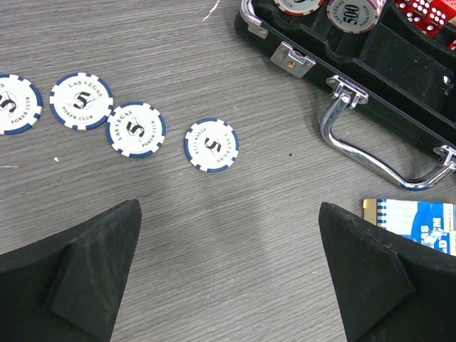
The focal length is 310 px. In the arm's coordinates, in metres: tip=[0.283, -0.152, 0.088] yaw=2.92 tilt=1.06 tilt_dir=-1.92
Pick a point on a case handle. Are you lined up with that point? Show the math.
Case handle: pixel (348, 95)
Spot straight below the gripper: (206, 215)
Offset right in the picture ≈ 0.098 m
Offset up in the picture ≈ 0.086 m
Picture right, in the arm's axes = (cos(yaw), sin(yaw)) = (cos(2.92), sin(2.92)) = (-0.976, 0.220)
Picture up, in the arm's axes = (-sin(yaw), cos(yaw)) = (-0.220, -0.976)
Move = offset right × picture right + offset up × picture up = 0.098 × (-0.976, 0.220) + 0.086 × (-0.220, -0.976) = (-0.115, -0.062) m
Target = tip + move = (0.283, -0.152) + (-0.115, -0.062) = (0.168, -0.214) m
Distance to move = √((-0.115)² + (-0.062)²) = 0.131 m
Lined up (within 0.02 m)? 0.131 ≥ 0.02, so no
